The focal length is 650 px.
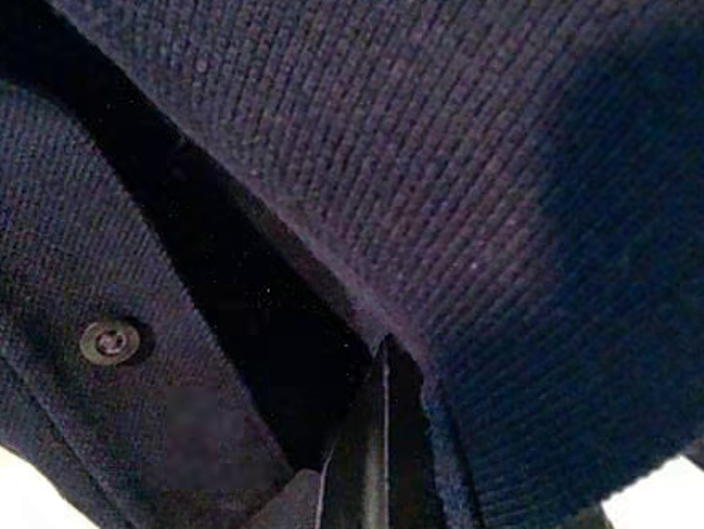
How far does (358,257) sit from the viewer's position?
69 mm

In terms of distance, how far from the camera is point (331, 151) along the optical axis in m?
0.062

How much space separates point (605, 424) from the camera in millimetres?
61

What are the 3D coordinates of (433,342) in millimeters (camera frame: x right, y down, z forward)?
(9, 8, 69)

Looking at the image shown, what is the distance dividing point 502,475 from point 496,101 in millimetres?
35

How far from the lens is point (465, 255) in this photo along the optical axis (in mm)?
63

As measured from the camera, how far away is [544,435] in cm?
6.3

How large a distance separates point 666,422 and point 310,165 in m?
0.041

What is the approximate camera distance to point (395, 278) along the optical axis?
0.068m

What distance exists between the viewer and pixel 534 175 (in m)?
0.059

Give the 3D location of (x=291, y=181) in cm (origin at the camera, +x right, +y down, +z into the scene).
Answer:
(-0.6, -0.8, 6.5)

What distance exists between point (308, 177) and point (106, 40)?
2.3cm

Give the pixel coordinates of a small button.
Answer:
[109, 342]

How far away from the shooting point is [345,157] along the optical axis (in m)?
0.062

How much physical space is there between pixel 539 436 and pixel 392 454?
0.016m
